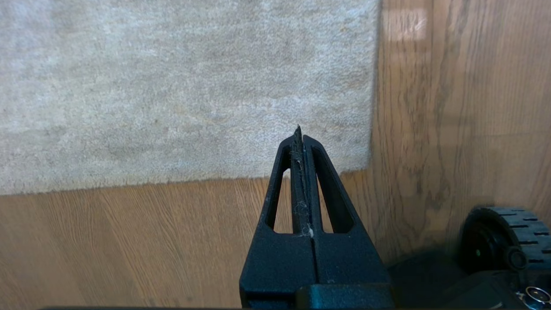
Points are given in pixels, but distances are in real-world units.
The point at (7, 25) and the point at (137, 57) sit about 18.9 cm from each other.
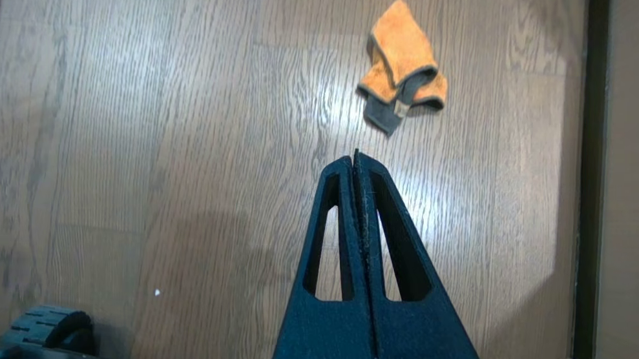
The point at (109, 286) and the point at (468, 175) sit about 54.5 cm from each other.
